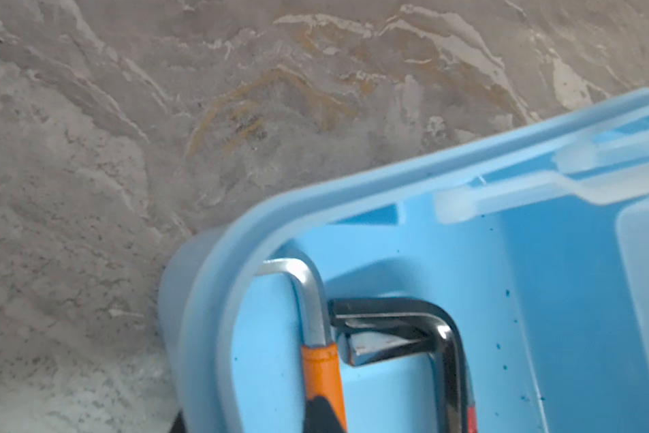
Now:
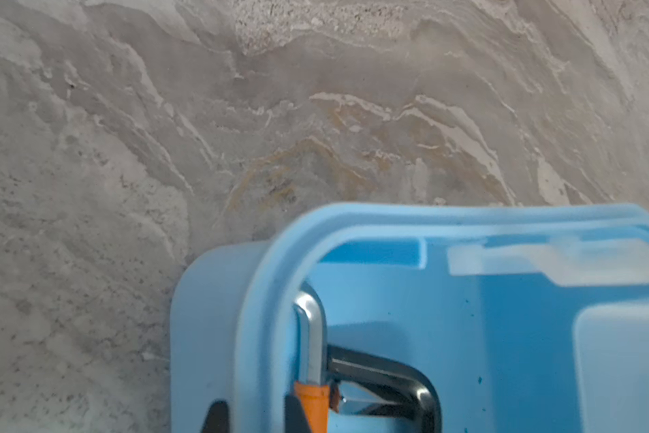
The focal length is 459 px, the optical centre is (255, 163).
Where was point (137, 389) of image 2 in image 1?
[107, 345]
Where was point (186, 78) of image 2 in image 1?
[128, 17]
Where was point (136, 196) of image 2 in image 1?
[85, 150]
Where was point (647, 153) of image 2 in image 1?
out of view
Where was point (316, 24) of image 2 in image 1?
out of view
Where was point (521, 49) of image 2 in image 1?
out of view
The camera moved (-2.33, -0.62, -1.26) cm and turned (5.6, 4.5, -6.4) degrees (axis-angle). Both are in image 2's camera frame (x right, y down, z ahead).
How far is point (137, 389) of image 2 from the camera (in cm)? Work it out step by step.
In image 1: (107, 345)
Lens distortion: small, but non-square pixels can throw off triangulation
Depth ≈ 13.5 cm
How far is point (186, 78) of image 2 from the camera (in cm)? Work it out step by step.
In image 1: (128, 17)
Lens distortion: small, but non-square pixels can throw off triangulation
Depth ≈ 15.6 cm
